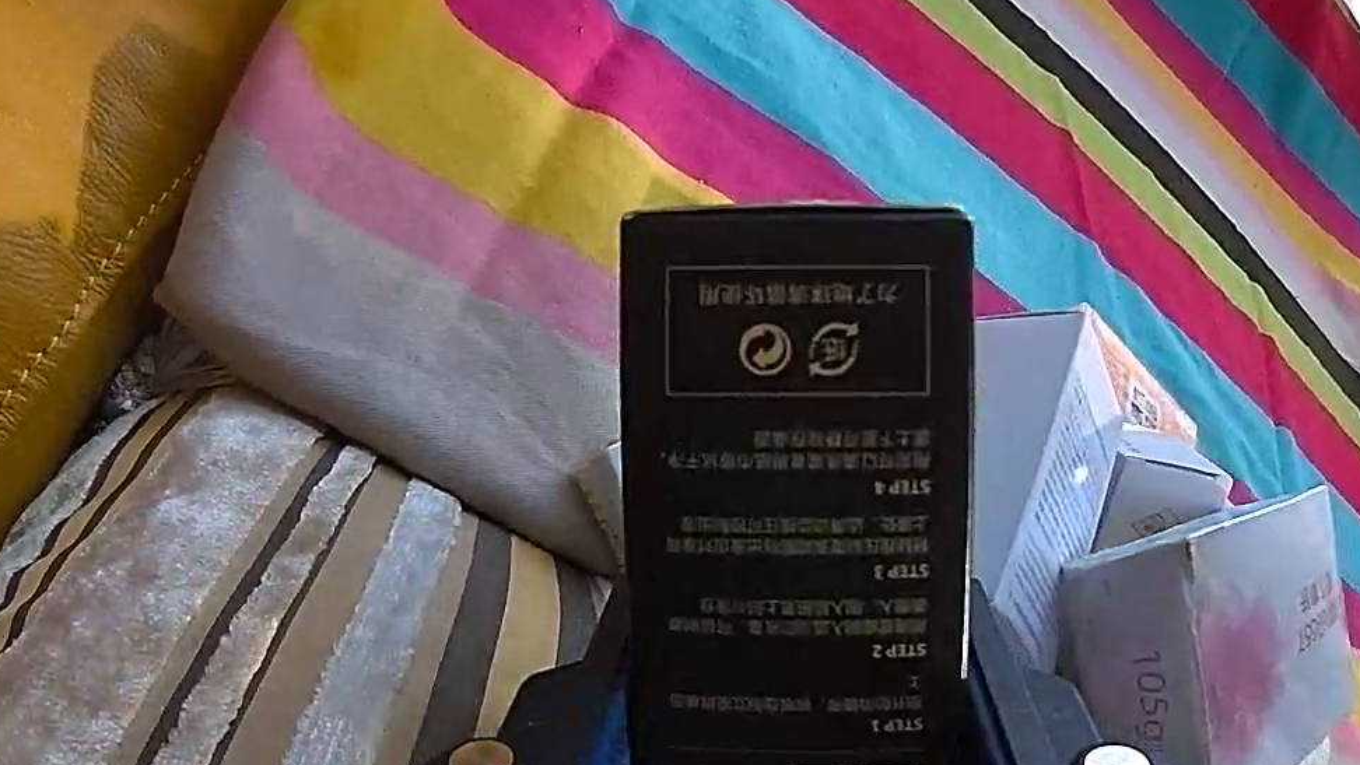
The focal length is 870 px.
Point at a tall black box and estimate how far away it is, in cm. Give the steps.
Location: (796, 555)
Edge pixels: (623, 555), (968, 555)
Apparent size = 968 − 623 = 345 px
True size ≈ 3.7 cm
Distance from the camera = focal length × true size ÷ apparent size = 870 × 3.7 ÷ 345 = 9.3 cm
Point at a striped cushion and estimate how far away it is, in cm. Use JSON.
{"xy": [251, 667], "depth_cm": 9.7}
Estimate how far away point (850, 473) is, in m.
0.09
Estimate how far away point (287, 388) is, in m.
0.15
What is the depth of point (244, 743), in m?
0.09
